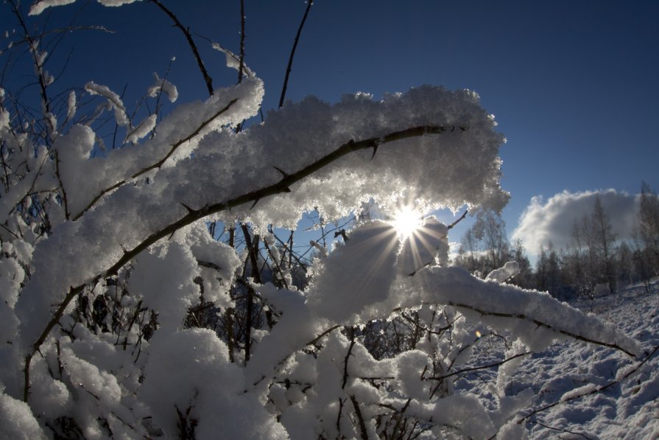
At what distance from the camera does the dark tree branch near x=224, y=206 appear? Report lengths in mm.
Its depth is about 452 millimeters.
